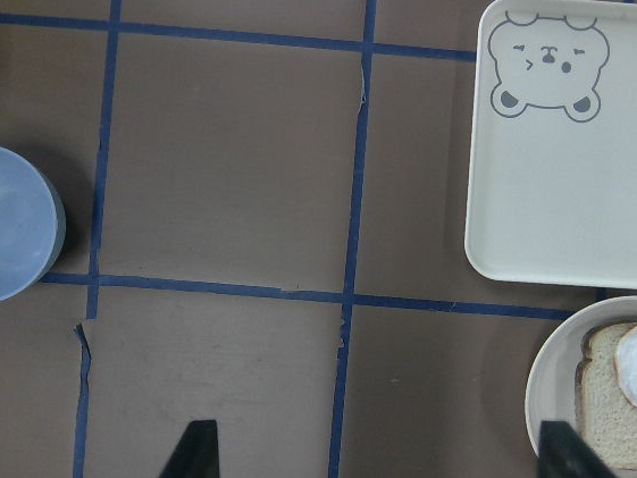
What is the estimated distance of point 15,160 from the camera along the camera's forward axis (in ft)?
1.510

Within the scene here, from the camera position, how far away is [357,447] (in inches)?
19.38

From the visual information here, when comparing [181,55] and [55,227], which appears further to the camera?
[181,55]

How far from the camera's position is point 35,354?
1.631 ft

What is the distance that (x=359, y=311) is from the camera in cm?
49.3

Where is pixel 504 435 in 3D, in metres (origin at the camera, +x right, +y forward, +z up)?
(0.176, 0.491, -0.186)

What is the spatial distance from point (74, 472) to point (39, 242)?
21.7 centimetres

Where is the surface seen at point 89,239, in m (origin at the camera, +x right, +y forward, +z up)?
(-0.214, 0.497, 0.000)

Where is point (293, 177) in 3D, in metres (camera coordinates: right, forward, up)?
(-0.023, 0.495, 0.058)

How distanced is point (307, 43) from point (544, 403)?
405 millimetres

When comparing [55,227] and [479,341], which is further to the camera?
[479,341]

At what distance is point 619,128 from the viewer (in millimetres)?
489

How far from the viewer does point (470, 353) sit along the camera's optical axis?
1.613 ft

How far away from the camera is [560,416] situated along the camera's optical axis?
48.7 centimetres

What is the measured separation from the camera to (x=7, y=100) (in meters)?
0.499

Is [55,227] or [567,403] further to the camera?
[567,403]

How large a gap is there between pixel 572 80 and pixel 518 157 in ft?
0.294

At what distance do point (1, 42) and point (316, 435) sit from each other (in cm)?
47.2

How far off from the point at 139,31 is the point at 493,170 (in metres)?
0.357

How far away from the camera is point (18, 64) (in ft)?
1.638

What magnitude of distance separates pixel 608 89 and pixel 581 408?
30.0 cm
